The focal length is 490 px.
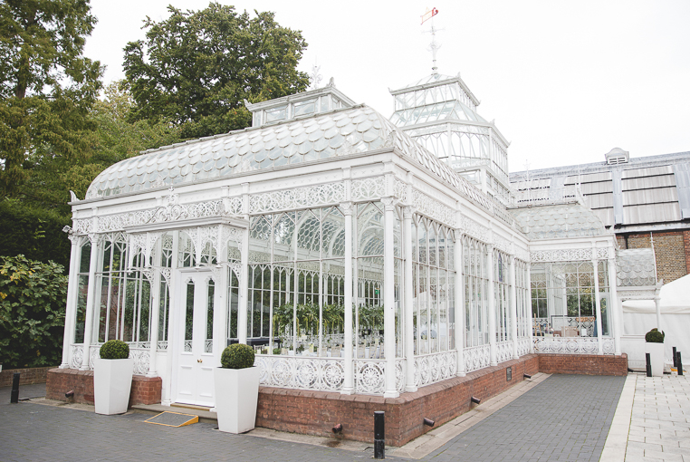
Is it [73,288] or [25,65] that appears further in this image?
[25,65]

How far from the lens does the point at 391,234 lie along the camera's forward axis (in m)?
7.75

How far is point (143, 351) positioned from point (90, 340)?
1884mm

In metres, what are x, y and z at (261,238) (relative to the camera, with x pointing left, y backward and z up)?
(1.65, -9.69, -0.15)

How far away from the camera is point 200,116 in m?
23.9

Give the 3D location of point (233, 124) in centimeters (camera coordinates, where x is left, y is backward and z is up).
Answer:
(508, -2224, 484)

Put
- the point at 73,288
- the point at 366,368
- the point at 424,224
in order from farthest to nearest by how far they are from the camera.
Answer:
the point at 73,288
the point at 424,224
the point at 366,368

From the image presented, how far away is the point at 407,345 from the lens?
788cm

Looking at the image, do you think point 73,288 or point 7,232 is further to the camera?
point 7,232

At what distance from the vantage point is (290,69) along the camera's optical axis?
24.4 m

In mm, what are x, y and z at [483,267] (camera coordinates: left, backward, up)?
(-3616, -12788, -952)

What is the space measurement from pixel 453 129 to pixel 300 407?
45.7ft

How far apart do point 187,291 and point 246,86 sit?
16.5 m

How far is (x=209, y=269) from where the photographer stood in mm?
9413

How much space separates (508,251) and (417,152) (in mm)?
6912

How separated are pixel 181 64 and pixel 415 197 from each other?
64.1 ft

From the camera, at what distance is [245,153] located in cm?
968

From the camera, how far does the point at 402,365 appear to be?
7.81 meters

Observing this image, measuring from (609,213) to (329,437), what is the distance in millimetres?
32037

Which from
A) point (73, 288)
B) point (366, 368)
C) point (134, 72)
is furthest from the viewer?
point (134, 72)

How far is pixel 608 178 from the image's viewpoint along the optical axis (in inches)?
1384

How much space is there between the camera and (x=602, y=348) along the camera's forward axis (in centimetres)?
1608

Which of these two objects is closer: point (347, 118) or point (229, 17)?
point (347, 118)
